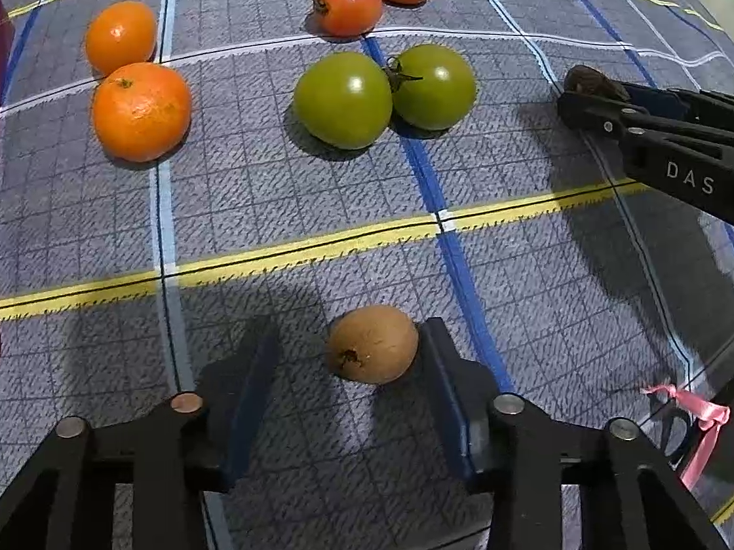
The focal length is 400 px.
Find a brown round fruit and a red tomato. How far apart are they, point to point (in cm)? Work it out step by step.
Brown round fruit: at (371, 340), depth ≈ 10.8 cm
Red tomato: at (349, 6), depth ≈ 17.0 cm
Difference across the image ≈ 13.4 cm
Depth difference = 17.0 - 10.8 = 6.2 cm
Distance = √(difference across the image² + depth difference²) = √(13.4² + 6.2²) = 14.8 cm
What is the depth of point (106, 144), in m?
0.13
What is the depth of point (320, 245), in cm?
14.1
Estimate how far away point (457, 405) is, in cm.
7.9
